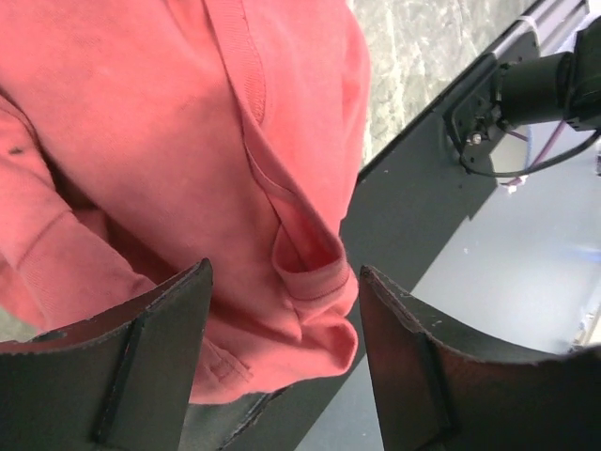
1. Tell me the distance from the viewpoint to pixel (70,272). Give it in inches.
I'd say 4.8 inches.
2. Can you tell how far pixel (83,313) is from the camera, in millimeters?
Maybe 121 millimeters.
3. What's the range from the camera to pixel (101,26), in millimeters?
The camera is 128 millimeters from pixel (101,26).
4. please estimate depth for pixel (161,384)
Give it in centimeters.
9.8 centimeters from the camera.
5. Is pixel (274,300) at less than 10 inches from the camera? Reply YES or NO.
YES
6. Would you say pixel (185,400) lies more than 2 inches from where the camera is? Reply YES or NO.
YES
